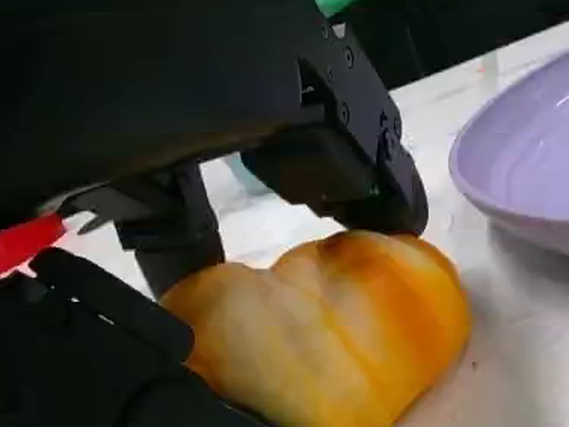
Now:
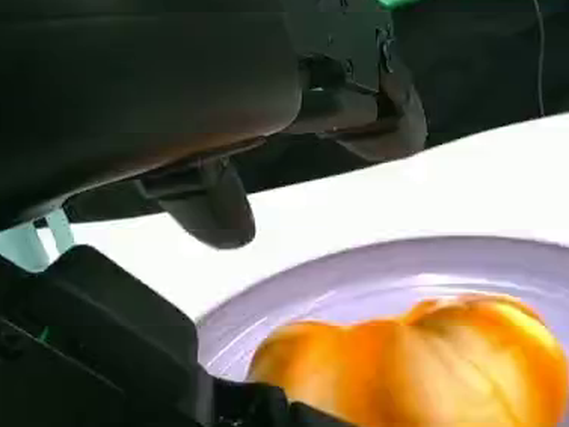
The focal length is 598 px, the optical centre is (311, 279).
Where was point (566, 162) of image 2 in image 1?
out of view
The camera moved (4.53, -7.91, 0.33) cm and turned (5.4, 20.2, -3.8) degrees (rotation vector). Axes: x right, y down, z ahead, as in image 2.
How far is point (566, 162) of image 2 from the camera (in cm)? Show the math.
In image 1: out of view, so can't triangulate
Depth ≈ 39.0 cm
